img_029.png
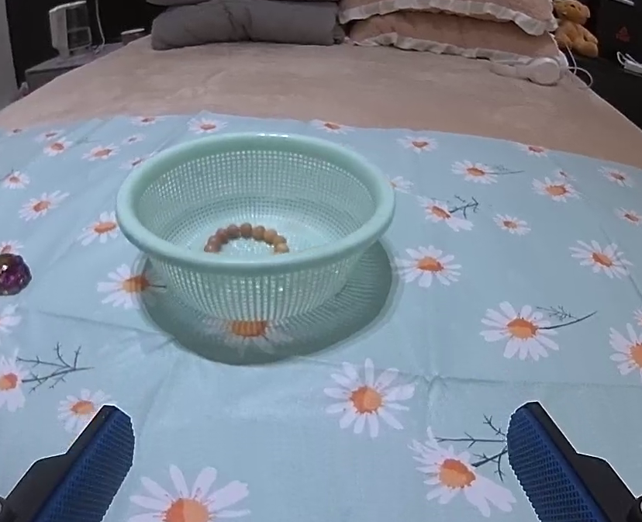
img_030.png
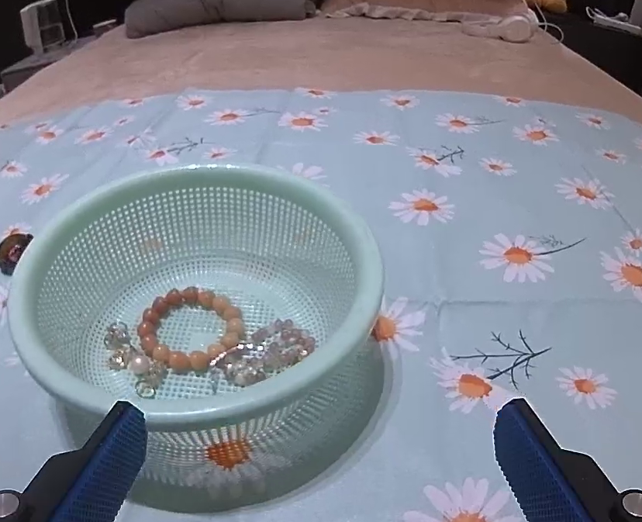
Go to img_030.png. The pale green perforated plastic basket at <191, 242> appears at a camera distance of 35.1 cm.
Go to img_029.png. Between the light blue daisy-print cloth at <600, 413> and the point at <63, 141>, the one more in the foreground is the light blue daisy-print cloth at <600, 413>.
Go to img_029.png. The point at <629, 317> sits 33.9 cm from the camera.
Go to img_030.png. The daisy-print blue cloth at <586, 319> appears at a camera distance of 30.3 cm.
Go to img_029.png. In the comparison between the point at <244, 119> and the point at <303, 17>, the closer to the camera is the point at <244, 119>.
